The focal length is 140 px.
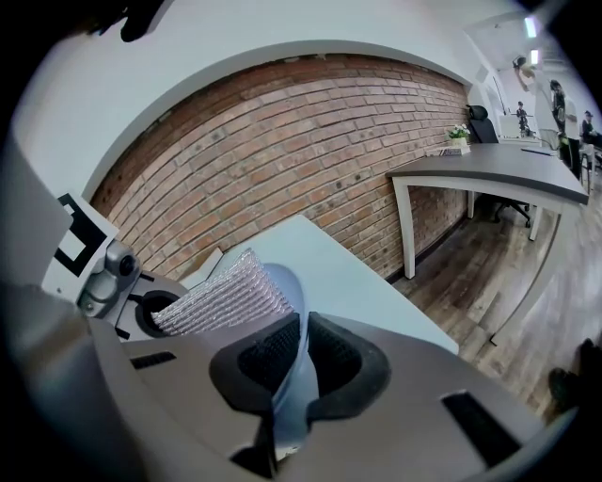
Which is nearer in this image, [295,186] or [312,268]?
[312,268]

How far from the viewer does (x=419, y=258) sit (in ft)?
3.077

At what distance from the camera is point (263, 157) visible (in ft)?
1.698

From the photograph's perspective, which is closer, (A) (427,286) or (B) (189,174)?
(B) (189,174)

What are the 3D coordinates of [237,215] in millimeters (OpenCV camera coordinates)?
(-287, -112, 565)

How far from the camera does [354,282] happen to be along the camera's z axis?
0.171m

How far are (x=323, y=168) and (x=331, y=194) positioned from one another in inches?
4.74

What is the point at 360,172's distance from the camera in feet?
2.061

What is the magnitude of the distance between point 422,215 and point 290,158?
933mm

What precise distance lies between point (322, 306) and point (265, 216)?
50.9cm

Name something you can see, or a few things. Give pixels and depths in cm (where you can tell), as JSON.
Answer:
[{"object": "grey desk", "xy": [499, 173]}, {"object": "brick wall", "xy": [282, 152], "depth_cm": 52.7}, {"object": "scrubber", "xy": [226, 296]}]

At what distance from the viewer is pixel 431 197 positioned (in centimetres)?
78.9

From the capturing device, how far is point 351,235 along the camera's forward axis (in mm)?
725

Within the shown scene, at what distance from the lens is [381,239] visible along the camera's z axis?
2.566 feet

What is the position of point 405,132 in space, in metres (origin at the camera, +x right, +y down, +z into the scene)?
(0.589, -0.640, 0.606)

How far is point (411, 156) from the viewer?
2.170ft

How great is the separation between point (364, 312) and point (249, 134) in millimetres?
672

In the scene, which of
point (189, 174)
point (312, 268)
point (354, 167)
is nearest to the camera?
point (312, 268)
